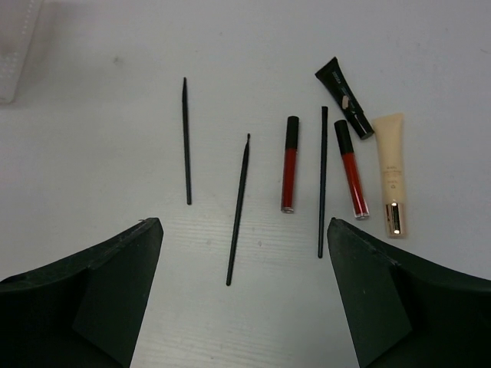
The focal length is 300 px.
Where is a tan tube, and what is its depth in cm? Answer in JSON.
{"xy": [391, 175], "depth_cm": 28.6}
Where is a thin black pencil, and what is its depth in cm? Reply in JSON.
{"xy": [186, 142], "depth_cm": 34.5}
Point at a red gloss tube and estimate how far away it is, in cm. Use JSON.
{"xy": [289, 165], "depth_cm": 30.8}
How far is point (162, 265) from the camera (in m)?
0.309
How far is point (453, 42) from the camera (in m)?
0.330
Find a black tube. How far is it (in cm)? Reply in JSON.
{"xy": [344, 97], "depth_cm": 31.4}
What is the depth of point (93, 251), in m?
0.100
